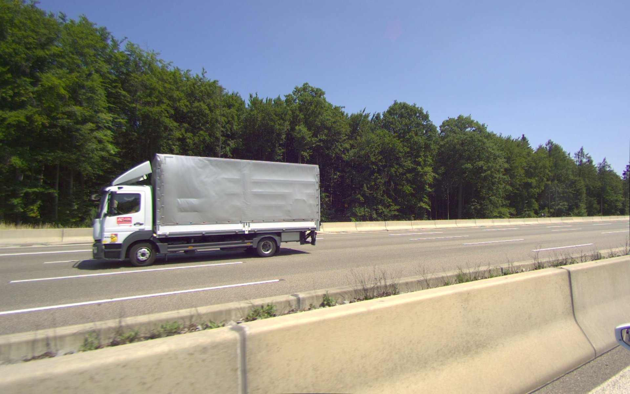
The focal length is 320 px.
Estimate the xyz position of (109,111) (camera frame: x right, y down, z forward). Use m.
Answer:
(-28.11, -11.39, 43.63)

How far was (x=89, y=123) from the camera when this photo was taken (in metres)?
37.4

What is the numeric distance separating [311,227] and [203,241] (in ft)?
14.0

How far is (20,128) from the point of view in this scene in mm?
36346

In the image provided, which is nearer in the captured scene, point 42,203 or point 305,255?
point 305,255

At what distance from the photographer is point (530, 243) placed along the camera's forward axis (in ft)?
52.0

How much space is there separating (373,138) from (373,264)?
52.0 m

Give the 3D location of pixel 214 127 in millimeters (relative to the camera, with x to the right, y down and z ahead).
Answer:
(-15973, -10695, 50148)

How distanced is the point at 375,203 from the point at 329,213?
47.8 meters

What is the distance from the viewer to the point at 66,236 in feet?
61.5

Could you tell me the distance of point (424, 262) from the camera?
10.3 metres

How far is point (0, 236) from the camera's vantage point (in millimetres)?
17428

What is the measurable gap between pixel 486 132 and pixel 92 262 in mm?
75113

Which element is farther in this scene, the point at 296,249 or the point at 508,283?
the point at 296,249

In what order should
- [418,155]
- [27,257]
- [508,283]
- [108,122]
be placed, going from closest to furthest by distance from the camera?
[508,283] → [27,257] → [108,122] → [418,155]

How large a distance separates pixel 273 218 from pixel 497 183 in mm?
66860

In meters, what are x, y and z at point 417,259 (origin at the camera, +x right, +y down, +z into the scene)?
(3.40, 1.94, 10.91)

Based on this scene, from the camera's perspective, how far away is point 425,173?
6675 centimetres

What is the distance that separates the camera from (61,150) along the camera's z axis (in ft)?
123

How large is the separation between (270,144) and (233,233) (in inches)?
1839

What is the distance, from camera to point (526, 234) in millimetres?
21451

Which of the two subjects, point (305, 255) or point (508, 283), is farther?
point (305, 255)

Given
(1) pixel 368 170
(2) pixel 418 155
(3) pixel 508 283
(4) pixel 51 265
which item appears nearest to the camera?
(3) pixel 508 283
